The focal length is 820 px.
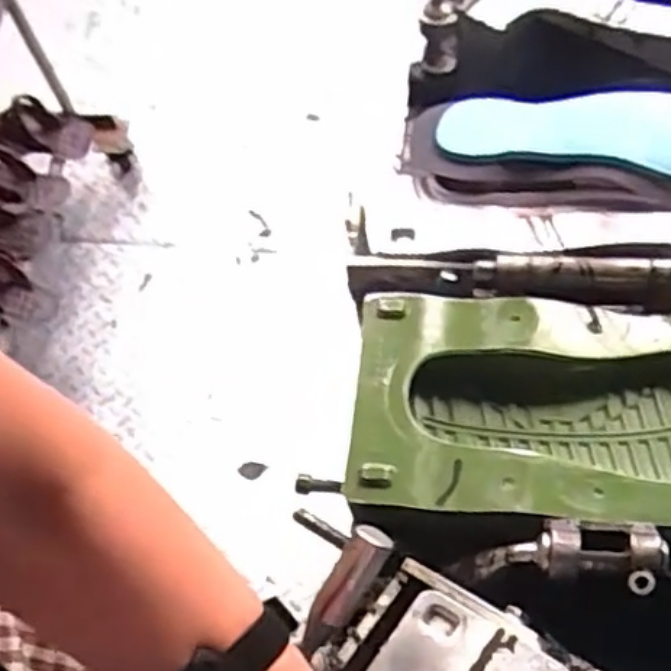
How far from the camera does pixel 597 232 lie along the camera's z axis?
62.7cm

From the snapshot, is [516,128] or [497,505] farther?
[516,128]

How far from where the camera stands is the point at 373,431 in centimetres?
55.3

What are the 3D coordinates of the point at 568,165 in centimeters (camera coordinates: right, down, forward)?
(17.4, -12.0, 63.4)

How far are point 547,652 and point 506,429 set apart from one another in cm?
17.4

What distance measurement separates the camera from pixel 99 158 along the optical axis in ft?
6.271

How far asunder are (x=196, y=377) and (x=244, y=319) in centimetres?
15.0

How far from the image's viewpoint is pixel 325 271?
171.9 cm

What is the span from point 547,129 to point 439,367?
0.726ft

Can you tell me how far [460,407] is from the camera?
595 millimetres

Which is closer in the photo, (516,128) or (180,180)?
(516,128)

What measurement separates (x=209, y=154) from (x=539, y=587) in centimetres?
151.4

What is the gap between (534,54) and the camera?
813 millimetres

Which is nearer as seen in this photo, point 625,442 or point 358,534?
point 358,534

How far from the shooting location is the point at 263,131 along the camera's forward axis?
1.958 metres

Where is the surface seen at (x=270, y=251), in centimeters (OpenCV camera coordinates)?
(-12.3, -15.2, 178.0)

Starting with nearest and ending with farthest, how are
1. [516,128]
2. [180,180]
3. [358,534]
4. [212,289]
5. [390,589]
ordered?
[358,534] → [390,589] → [516,128] → [212,289] → [180,180]

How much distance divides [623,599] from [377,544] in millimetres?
277

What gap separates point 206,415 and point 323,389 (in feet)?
0.722

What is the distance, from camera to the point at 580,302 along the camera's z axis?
0.606 metres

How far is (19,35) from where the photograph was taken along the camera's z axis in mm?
1801

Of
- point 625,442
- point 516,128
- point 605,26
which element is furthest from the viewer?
point 605,26

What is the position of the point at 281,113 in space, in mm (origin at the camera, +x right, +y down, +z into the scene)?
(-103, -459, 1993)
